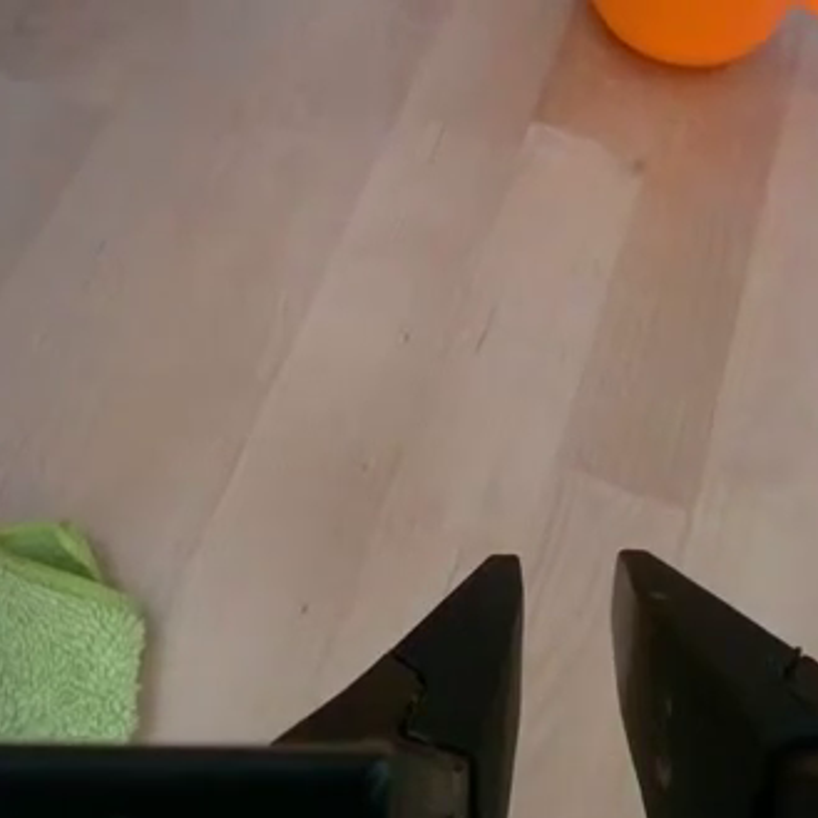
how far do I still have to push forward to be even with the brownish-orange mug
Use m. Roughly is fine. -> It's 0.25 meters.
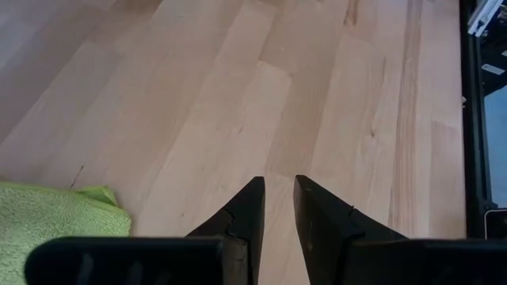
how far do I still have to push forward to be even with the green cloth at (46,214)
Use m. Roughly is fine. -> It's 0.06 meters.
